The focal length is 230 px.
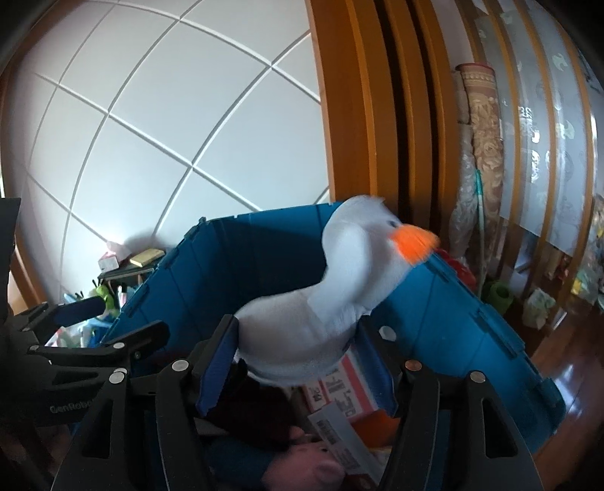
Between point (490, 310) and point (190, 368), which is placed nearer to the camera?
point (190, 368)

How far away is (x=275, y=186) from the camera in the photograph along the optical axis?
2.437ft

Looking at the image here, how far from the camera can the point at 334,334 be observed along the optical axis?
0.096m

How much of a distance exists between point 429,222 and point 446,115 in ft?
1.312

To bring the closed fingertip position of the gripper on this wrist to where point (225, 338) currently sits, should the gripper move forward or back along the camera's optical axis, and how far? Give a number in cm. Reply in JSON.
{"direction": "back", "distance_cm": 4.0}

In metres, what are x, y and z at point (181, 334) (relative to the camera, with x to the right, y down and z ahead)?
(-0.186, 0.122, 0.326)

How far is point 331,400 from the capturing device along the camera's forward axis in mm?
269

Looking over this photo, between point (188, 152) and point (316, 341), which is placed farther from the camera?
point (188, 152)

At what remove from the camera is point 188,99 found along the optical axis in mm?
558

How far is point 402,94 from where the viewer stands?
21.57 inches

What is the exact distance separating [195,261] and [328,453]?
40.1 cm

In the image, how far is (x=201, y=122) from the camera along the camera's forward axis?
1.980 feet

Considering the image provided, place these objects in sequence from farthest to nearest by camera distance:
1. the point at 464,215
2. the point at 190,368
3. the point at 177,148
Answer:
the point at 464,215 → the point at 177,148 → the point at 190,368

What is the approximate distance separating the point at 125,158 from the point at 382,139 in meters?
0.842

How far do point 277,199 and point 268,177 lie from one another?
0.265 feet

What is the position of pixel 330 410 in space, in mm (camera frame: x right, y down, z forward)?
(38, 180, 230)

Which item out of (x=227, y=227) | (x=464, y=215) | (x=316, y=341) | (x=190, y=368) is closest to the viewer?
(x=190, y=368)

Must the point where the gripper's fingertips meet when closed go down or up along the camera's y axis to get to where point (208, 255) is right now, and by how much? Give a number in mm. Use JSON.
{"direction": "up", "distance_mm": 42}

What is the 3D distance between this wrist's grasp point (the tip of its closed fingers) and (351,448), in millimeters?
202

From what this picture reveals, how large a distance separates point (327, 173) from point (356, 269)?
72.8 cm

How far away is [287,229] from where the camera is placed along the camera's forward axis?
561 millimetres

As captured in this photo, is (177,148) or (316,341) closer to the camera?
(316,341)

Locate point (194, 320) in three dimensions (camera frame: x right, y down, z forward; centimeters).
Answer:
(-18.4, 11.1, 37.8)

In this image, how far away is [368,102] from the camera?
0.541 m

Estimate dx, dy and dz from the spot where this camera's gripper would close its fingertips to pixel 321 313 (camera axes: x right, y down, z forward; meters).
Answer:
(0.009, -0.013, -0.032)

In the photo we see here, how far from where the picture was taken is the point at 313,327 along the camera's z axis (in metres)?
0.096

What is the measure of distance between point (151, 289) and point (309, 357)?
0.923 ft
